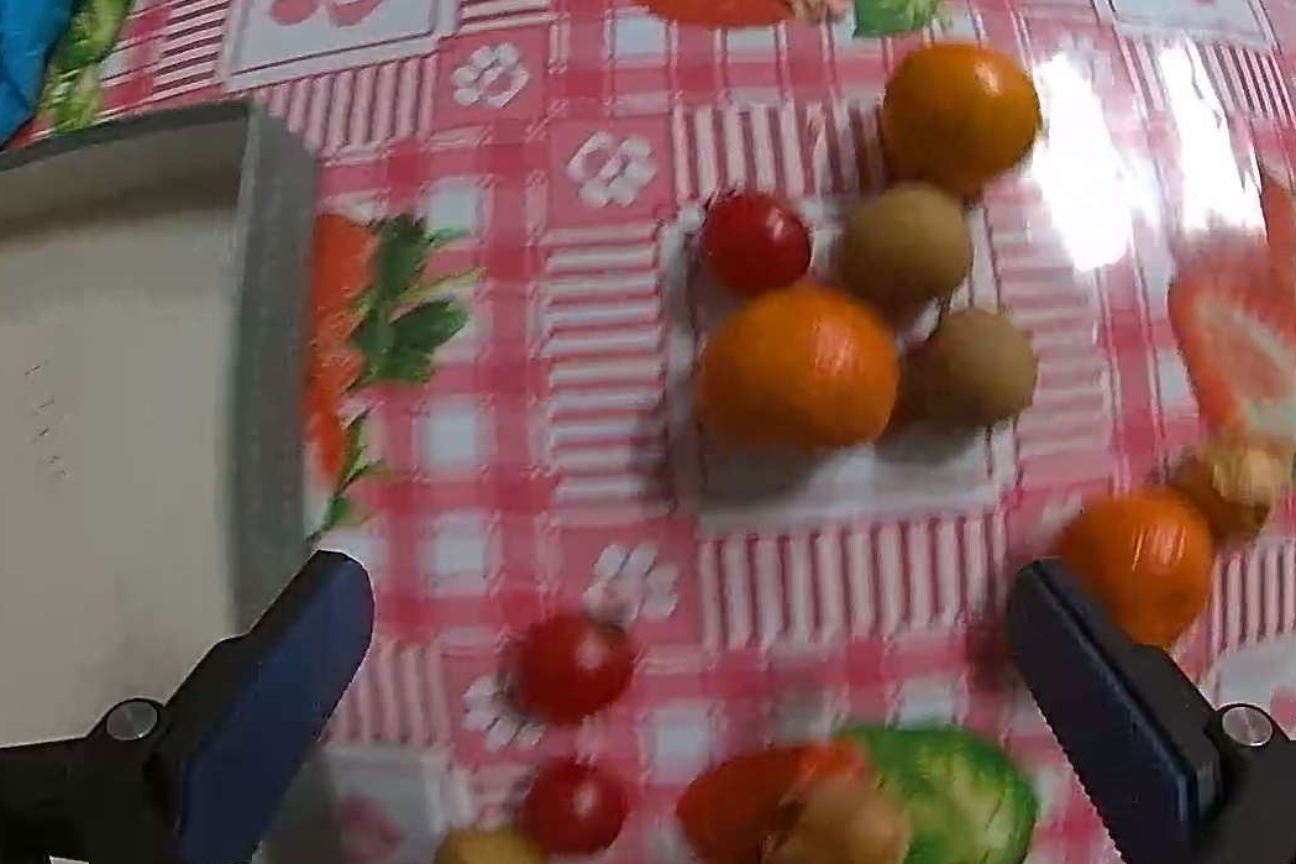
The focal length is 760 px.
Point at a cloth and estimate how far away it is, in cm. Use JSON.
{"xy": [555, 16], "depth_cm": 18.3}
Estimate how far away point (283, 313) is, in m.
0.158
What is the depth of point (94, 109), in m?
0.183
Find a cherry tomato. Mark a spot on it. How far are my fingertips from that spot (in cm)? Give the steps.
Where the fingertips would meet: pixel (683, 539), depth ≈ 13.1 cm
Cherry tomato: pixel (755, 241), depth ≈ 15.2 cm
Ahead = object depth - fingertip depth = 15.2 - 13.1 = 2.1 cm
Right of the fingertips ≈ 1.4 cm
Down from the fingertips ≈ -5.5 cm
Total distance = sqrt(ahead^2 + right^2 + down^2) = sqrt(2.1^2 + 1.4^2 + (-5.5)^2) = 6.1 cm
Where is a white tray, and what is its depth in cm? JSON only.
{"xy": [48, 436], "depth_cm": 16.0}
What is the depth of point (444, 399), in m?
0.165
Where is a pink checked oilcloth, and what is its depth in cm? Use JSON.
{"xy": [555, 140], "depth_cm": 17.6}
